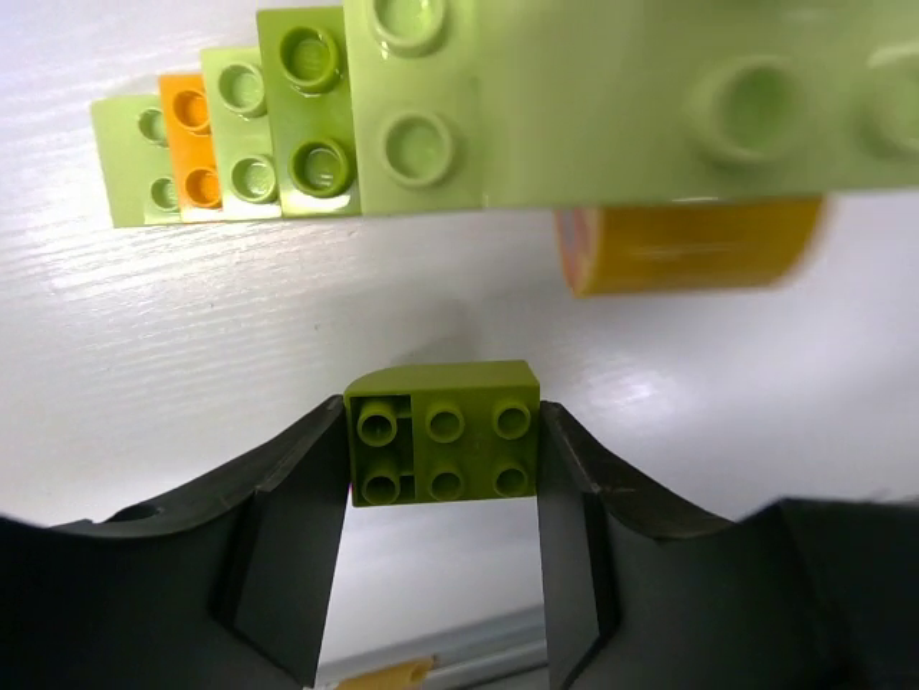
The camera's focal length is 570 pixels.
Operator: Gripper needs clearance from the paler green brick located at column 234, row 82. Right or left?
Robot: right
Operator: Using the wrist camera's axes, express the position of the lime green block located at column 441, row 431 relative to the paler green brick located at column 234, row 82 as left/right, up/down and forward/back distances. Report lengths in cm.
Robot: right 3.8, down 6.8, forward 2.4
